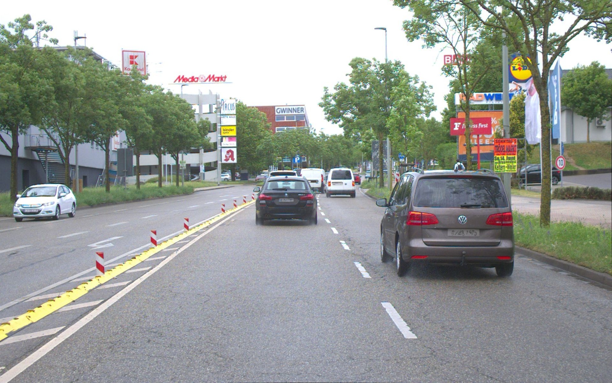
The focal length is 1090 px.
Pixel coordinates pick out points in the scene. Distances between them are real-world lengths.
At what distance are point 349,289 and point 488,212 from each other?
2.22 meters

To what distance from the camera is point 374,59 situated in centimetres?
7221

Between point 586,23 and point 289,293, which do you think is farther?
point 586,23

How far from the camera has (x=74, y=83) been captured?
5336cm

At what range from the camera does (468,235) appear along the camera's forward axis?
1525 cm

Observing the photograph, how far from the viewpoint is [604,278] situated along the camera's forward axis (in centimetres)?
1593

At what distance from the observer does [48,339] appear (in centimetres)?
1045

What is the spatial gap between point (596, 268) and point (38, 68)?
1661 inches

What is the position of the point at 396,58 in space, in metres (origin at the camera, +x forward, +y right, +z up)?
(62.17, 5.25, 7.31)

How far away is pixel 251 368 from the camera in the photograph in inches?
354

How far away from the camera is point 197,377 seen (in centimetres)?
855

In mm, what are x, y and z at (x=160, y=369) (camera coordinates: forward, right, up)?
(8936, -1177, -1474)

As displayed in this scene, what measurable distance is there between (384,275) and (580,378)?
8.37 metres

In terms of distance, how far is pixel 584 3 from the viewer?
2180 cm

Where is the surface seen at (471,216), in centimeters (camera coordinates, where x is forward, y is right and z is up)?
(1522, 233, -39)

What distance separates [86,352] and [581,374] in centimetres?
425

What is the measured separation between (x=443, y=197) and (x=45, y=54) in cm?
4070

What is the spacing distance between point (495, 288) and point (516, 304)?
70.2 inches

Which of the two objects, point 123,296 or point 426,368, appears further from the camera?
point 123,296

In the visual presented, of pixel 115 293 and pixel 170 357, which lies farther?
pixel 115 293

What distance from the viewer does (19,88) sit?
45164 millimetres

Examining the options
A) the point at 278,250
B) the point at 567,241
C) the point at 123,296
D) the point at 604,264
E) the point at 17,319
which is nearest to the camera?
the point at 17,319

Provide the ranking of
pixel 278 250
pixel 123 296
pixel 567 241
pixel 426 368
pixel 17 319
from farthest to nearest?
pixel 278 250 → pixel 567 241 → pixel 123 296 → pixel 17 319 → pixel 426 368
